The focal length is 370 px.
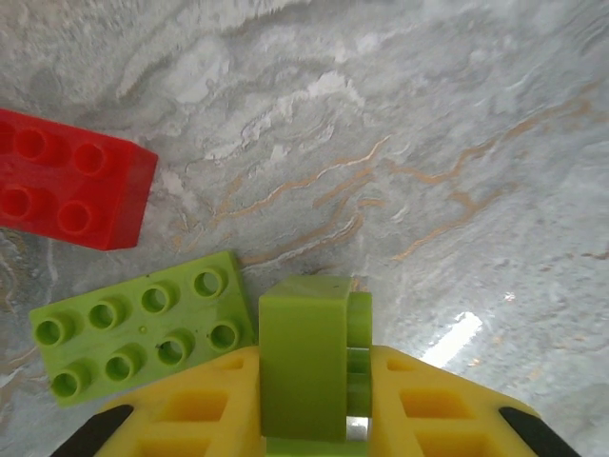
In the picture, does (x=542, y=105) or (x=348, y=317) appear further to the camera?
(x=542, y=105)

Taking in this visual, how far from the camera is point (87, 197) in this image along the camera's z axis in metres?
0.104

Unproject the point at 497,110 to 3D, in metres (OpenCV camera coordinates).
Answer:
(0.063, -0.040, 0.124)

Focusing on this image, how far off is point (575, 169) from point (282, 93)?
0.334ft

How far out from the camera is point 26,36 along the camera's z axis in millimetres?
121

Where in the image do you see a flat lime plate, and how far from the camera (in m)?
(143,328), 0.114 m

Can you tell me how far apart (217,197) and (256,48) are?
0.051m

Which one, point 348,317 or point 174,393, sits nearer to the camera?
point 174,393

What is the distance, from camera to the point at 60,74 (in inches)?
4.76

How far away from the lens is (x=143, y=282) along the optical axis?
0.113 m

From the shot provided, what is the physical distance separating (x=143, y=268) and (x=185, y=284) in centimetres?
1.9

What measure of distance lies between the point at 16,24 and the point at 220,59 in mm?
67

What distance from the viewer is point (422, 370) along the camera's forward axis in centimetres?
7.6

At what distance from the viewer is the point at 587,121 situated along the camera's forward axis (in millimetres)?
125

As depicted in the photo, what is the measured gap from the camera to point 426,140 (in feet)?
0.405

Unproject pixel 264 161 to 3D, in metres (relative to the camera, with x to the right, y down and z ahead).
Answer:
(-0.015, -0.022, 0.122)

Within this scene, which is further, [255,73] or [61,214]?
[255,73]

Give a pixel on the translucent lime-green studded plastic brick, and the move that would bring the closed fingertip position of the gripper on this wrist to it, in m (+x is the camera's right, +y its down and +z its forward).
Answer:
(303, 358), offset (-0.003, -0.007, -0.011)

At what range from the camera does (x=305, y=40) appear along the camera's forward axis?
0.123 m
